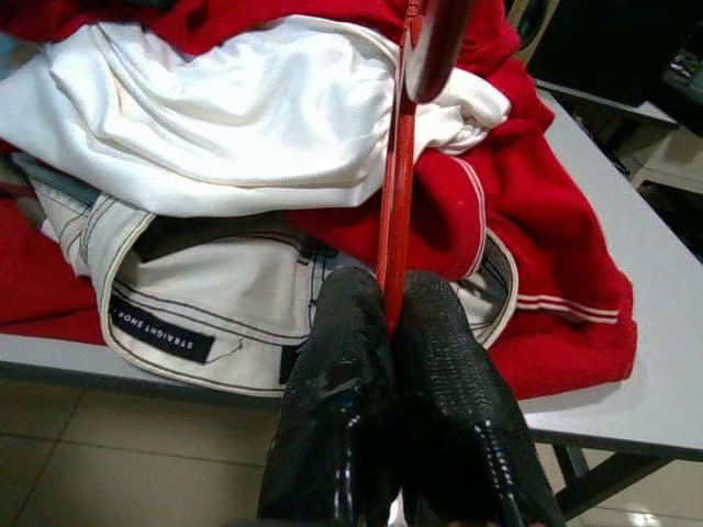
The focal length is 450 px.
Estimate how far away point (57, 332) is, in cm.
21.7
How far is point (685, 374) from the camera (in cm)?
33.3
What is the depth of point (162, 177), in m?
0.193
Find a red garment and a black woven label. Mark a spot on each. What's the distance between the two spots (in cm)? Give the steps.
Red garment: pixel (47, 302), depth ~ 22.2 cm
Black woven label: pixel (189, 345), depth ~ 20.9 cm
Gap in the image plane ~ 7.7 cm
Depth gap = 22.2 - 20.9 = 1.3 cm
Total distance = sqrt(gap in the image plane**2 + depth gap**2) = sqrt(7.7**2 + 1.3**2) = 7.8 cm
